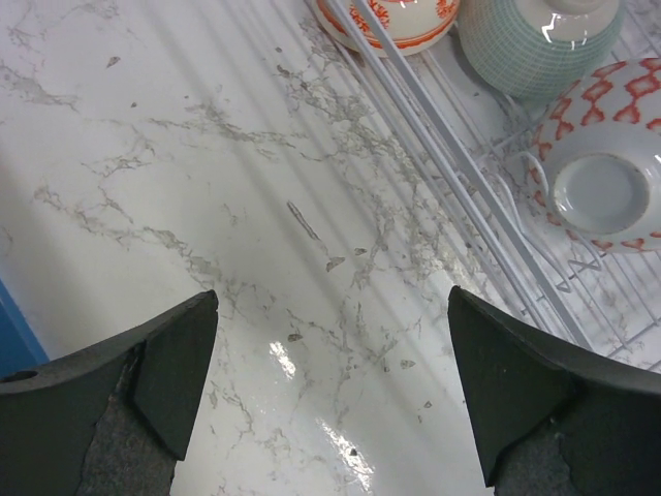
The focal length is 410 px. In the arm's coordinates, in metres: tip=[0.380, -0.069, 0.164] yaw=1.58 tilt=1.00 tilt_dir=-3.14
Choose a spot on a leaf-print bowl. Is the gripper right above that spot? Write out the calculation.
Leaf-print bowl: pixel (416, 23)
Going straight down, the gripper lands at: (331, 298)
Offset right in the picture: about 0.057 m
Offset up in the picture: about 0.183 m
Picture right, in the arm's axes = (cos(yaw), sin(yaw)) = (cos(1.58), sin(1.58)) = (-0.009, 1.000)
Picture up, in the arm's axes = (-sin(yaw), cos(yaw)) = (-1.000, -0.009)
Move = offset right * picture right + offset up * picture up = 0.057 * (-0.009, 1.000) + 0.183 * (-1.000, -0.009) = (-0.184, 0.055) m
Goal = tip + move = (0.380, -0.069) + (-0.184, 0.055) = (0.196, -0.014) m
Distance to move = sqrt((-0.184)^2 + 0.055^2) = 0.192 m
Lined up (within 0.02 m)? 0.192 >= 0.02, so no
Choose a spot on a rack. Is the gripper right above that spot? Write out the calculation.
Rack: pixel (591, 299)
Going straight down, the gripper lands at: (331, 298)
Offset right in the picture: about 0.202 m
Offset up in the picture: about -0.001 m
Picture right, in the arm's axes = (cos(yaw), sin(yaw)) = (cos(1.58), sin(1.58)) = (-0.009, 1.000)
Picture up, in the arm's axes = (-sin(yaw), cos(yaw)) = (-1.000, -0.009)
Move = offset right * picture right + offset up * picture up = 0.202 * (-0.009, 1.000) + (-0.001) * (-1.000, -0.009) = (-0.001, 0.202) m
Goal = tip + move = (0.380, -0.069) + (-0.001, 0.202) = (0.379, 0.133) m
Distance to move = sqrt((-0.001)^2 + 0.202^2) = 0.202 m
Lined up (within 0.02 m)? 0.202 >= 0.02, so no
